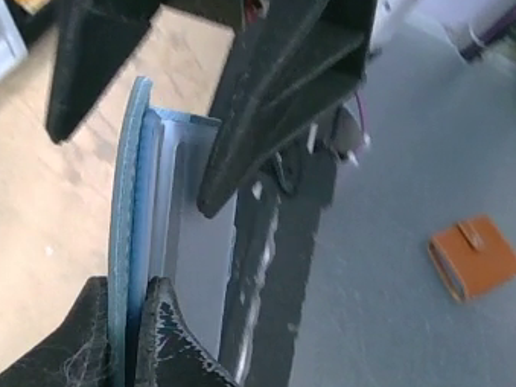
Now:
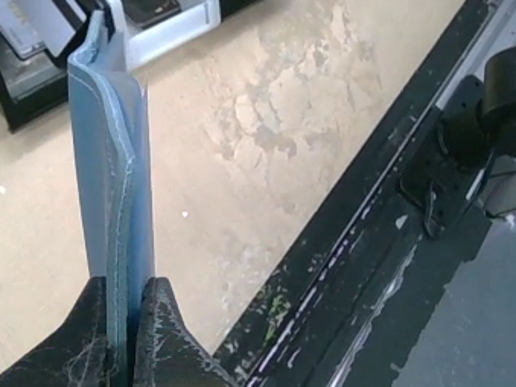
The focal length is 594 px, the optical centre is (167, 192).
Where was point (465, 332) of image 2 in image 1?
[344, 273]
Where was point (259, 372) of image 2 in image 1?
hidden
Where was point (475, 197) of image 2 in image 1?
[317, 144]
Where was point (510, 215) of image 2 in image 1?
[351, 153]
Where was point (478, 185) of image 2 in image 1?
[315, 135]
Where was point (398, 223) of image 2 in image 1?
[255, 192]
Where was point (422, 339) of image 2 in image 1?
[308, 292]
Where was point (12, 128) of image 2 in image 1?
out of view
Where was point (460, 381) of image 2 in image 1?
[353, 319]
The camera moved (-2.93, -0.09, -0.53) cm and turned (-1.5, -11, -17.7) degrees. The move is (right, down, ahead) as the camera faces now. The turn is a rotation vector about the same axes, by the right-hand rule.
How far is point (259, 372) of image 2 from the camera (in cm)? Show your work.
In image 1: hidden, so can't triangulate
Estimated depth ≈ 51.7 cm
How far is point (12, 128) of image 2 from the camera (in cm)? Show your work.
In image 1: out of view, so can't triangulate
Estimated depth ≈ 49.8 cm
